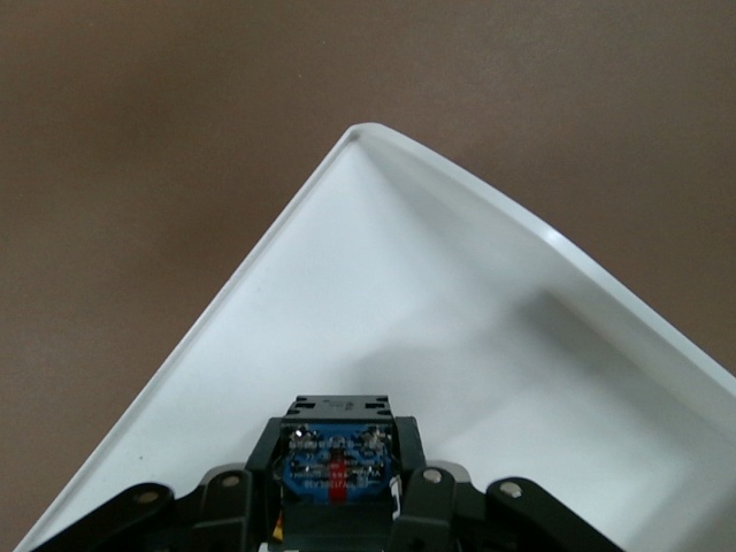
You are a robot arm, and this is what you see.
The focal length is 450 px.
Question: The point at (516, 452) is how far from the camera? (in meters) Reply in plain English.
Answer: Looks like 0.205 metres.

Question: For my depth test, please say which of the point at (411, 223) and the point at (230, 73) is the farther object. Reply in plain English.
Answer: The more distant is the point at (230, 73).

Question: Of the two, the point at (107, 392) and the point at (370, 190), which is closest to the camera? Reply in plain English.
Answer: The point at (370, 190) is closer to the camera.

Question: How far is the point at (200, 47) from where the picture was taken? (in meters) Reply in plain English.
Answer: Roughly 0.316 metres from the viewpoint.

Question: Measure how far the point at (516, 452) and the point at (370, 190) are from each other. (in meters) Reply in plain English.
Answer: About 0.137 metres apart.

Question: camera to the point at (145, 324) distance pls
(in meters) Reply in plain English.
Answer: About 0.332 metres.

